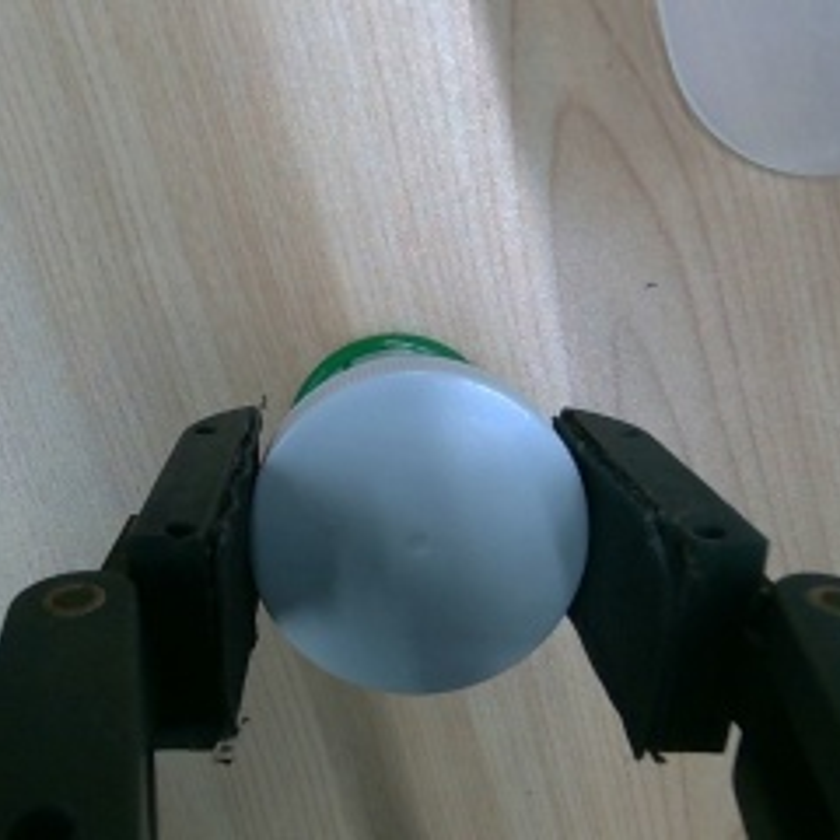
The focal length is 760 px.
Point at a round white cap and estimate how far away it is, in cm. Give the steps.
Location: (414, 540)
Endpoints: (253, 521), (586, 521)
Size in pixels = 586 − 253 = 333 px
Actual size ≈ 3.8 cm
Depth = focal length × actual size ÷ size in pixels = 760 × 3.8 ÷ 333 = 8.7 cm
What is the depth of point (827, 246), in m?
0.133
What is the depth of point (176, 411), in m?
0.141
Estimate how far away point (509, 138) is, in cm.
13.1
